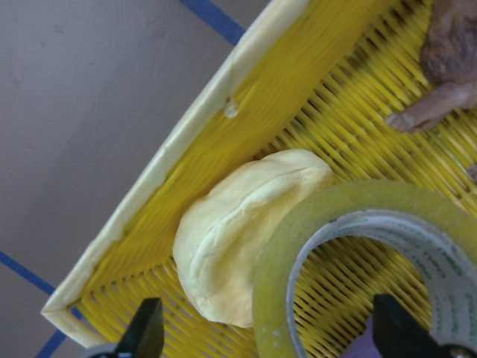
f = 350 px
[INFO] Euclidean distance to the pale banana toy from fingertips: 33 mm.
